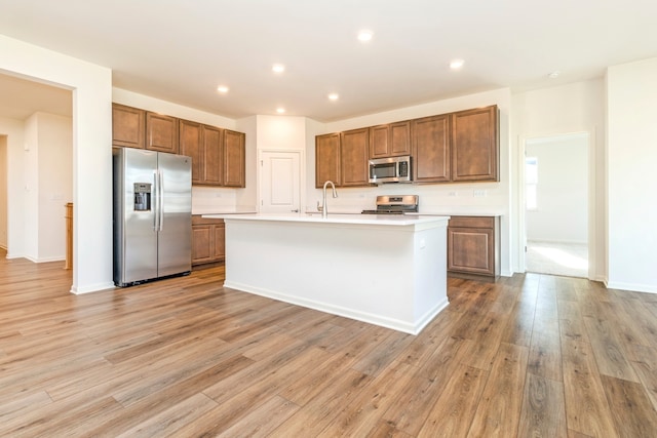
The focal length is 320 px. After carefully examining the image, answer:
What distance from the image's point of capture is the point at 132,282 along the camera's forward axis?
406 cm

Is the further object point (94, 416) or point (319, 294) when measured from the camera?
point (319, 294)

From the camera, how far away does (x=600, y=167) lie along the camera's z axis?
4.24 m

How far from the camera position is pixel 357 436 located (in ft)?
4.67

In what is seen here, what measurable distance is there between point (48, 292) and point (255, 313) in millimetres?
2687

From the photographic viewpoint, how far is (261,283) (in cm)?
365

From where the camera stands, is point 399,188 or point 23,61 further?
point 399,188

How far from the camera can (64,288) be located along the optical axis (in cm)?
391

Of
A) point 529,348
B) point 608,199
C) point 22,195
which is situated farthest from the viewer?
point 22,195

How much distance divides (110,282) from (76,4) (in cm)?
299

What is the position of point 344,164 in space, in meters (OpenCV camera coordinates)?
(0.30, -1.01, 5.85)

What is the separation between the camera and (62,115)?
19.6 ft

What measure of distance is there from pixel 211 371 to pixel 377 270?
149 cm

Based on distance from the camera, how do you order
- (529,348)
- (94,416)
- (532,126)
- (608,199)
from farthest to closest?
(532,126) → (608,199) → (529,348) → (94,416)

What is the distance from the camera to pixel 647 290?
371 cm

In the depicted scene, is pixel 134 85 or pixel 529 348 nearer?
pixel 529 348

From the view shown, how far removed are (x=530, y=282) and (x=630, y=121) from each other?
2.26 m

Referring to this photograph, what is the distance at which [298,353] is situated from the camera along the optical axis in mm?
2215

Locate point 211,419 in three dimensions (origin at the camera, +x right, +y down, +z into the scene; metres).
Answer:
(-0.57, 0.97, 1.53)

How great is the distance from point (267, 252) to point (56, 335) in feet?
6.23

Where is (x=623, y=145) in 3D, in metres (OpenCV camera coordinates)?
(3.57, -0.89, 3.81)

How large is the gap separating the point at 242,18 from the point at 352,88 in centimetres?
206

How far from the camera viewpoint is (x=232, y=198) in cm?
628
